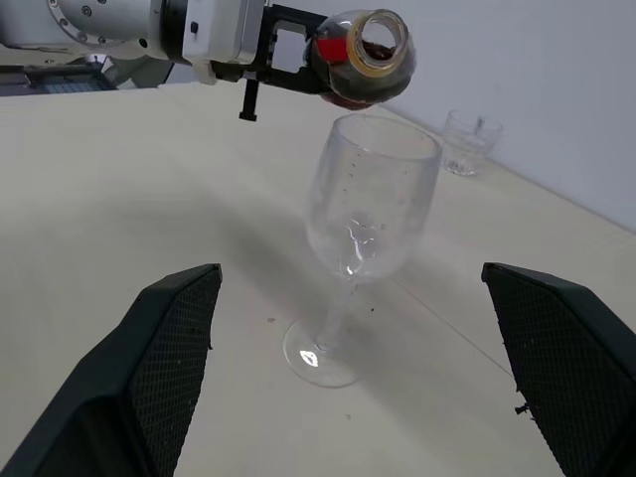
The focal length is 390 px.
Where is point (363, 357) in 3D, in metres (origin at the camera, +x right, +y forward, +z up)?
(0.038, 0.294, -0.090)

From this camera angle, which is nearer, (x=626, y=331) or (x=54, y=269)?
(x=626, y=331)

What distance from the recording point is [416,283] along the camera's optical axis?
369 mm

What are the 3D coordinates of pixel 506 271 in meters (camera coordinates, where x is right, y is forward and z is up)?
(0.047, 0.094, -0.008)

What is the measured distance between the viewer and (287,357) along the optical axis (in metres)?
0.284

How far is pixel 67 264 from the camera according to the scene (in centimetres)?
31.9

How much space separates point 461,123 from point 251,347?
1.557 feet

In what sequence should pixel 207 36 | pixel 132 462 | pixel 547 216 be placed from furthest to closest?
pixel 547 216
pixel 207 36
pixel 132 462

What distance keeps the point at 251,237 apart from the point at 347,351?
0.498 ft

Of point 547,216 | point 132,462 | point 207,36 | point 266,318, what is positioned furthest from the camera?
point 547,216

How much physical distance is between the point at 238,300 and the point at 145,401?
0.262 meters

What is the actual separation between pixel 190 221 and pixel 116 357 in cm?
34.4

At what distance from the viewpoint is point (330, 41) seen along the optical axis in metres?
0.217

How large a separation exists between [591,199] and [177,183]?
1.805 feet

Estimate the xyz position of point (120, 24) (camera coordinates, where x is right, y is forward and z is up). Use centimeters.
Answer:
(-12.0, 24.2, 13.4)

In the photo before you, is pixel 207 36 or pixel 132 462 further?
pixel 207 36

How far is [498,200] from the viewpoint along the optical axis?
53.8cm

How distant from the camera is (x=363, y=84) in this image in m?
0.222

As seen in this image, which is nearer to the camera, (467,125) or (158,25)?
(158,25)

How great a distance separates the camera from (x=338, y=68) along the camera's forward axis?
22.0 cm

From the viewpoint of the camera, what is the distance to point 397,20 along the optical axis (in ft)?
0.669

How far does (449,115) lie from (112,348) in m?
0.621

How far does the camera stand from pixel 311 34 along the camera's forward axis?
23.6 centimetres
